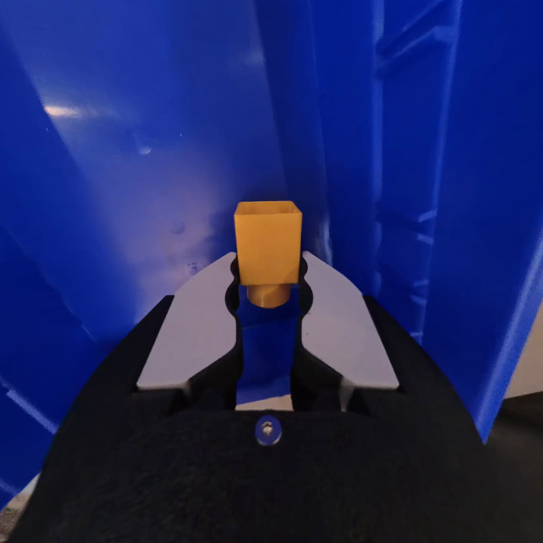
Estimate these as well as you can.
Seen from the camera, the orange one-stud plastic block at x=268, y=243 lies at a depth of 11.1 cm.
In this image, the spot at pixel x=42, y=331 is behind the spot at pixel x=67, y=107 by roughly 2.9 cm.
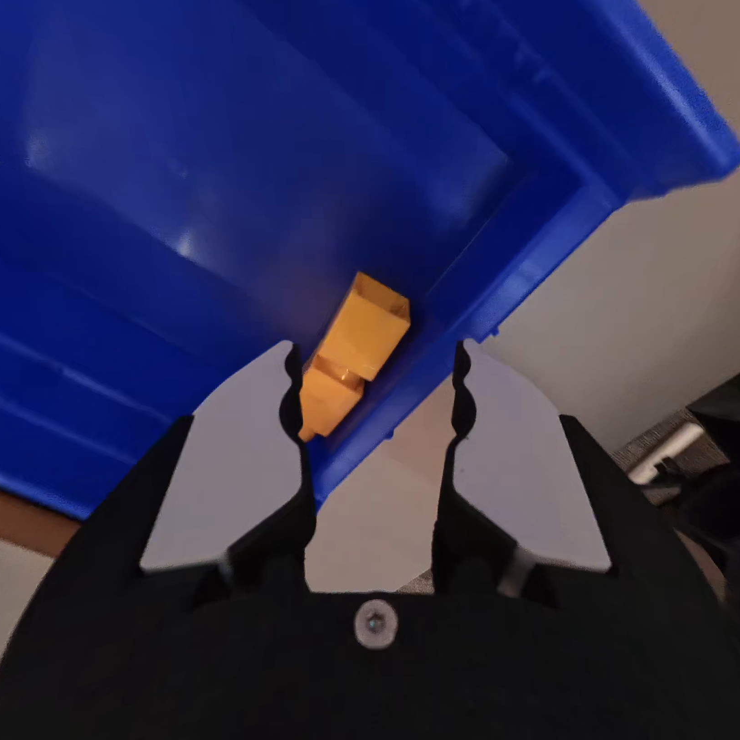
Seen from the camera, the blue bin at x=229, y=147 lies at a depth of 16.6 cm.
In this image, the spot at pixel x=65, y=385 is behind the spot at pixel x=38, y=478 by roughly 2.6 cm.
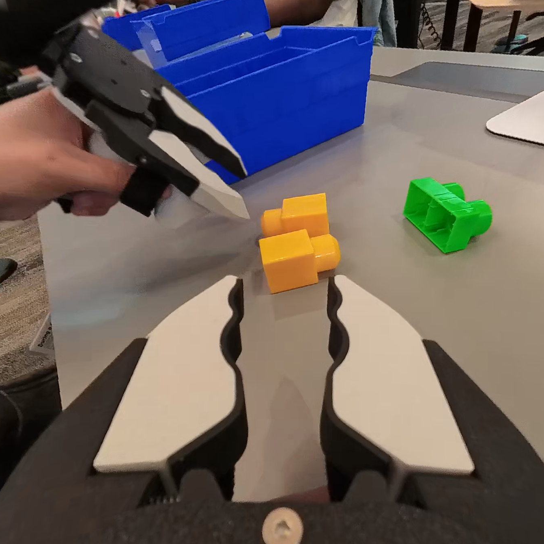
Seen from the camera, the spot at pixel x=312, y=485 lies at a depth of 15.0 cm.
